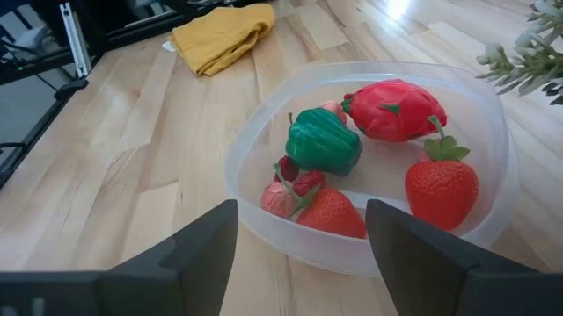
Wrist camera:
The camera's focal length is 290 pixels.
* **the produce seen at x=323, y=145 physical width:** 2.1 in
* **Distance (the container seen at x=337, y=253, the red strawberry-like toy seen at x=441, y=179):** 3.0 in
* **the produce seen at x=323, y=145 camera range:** 7.9 in
